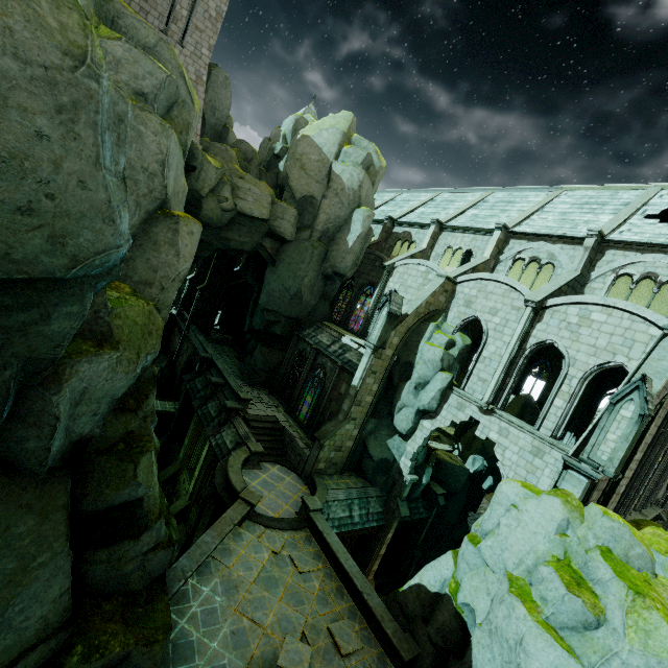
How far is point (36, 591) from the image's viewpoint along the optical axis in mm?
7723

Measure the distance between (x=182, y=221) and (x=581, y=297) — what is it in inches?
734

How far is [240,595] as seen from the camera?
40.6 feet

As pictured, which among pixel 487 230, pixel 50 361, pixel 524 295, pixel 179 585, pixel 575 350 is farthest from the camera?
pixel 487 230

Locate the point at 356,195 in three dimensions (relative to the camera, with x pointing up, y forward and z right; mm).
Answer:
(10669, 25766, 1731)

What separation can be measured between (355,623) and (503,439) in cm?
1102

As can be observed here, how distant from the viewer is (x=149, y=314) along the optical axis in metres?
10.2

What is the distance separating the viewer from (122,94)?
5.12 m

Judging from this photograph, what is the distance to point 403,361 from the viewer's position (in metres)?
21.9

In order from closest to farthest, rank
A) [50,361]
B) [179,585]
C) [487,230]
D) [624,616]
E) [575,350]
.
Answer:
[50,361] → [624,616] → [179,585] → [575,350] → [487,230]

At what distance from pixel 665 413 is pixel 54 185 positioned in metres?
22.0

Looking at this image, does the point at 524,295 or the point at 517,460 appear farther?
the point at 524,295

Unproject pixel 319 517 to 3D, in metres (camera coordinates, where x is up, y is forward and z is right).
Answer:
(-9.50, 17.33, -0.73)

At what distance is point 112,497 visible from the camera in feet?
29.7

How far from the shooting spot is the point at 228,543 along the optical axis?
47.0 ft

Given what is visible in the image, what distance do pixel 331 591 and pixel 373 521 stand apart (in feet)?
25.2

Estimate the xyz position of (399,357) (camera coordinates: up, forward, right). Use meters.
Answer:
(-1.55, 22.08, 4.31)

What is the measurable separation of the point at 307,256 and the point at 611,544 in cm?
2242

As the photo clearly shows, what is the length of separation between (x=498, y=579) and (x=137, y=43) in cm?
2231

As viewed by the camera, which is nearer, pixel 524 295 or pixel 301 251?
pixel 524 295

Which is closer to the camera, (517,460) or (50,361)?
(50,361)

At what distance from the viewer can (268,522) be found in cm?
1645

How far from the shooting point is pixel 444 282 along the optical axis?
21.9 m
